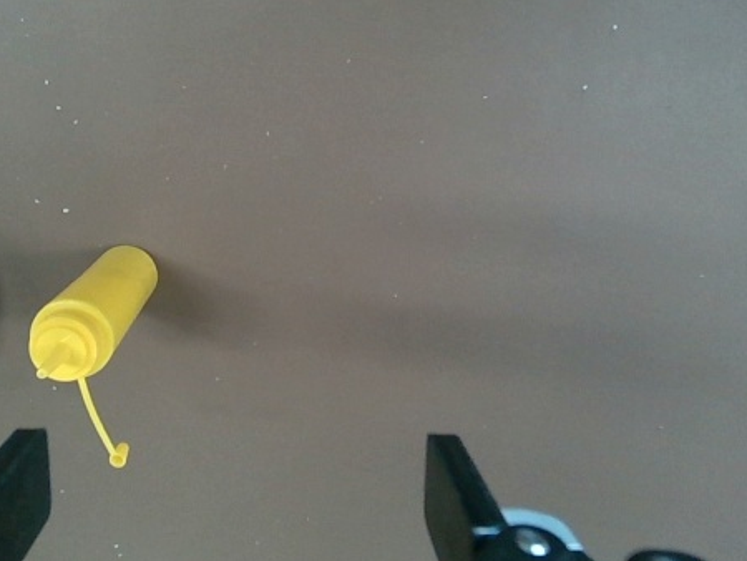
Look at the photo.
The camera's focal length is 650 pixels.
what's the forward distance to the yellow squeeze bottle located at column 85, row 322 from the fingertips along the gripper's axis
19.3 centimeters.
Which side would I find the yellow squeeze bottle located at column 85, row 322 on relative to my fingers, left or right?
Left.
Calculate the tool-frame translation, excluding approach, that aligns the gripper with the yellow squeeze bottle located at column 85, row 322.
9.9 centimeters left and 2.4 centimeters down.
